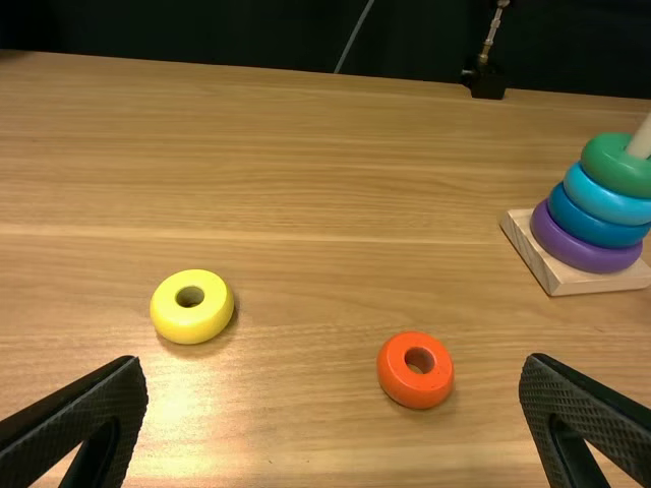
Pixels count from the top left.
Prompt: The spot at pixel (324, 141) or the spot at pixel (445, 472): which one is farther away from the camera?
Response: spot at pixel (324, 141)

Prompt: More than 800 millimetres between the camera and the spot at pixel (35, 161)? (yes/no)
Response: no

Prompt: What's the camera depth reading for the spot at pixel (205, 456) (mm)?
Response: 190

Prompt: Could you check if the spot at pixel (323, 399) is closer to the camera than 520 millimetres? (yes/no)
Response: yes

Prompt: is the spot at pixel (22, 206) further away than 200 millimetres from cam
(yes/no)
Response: yes

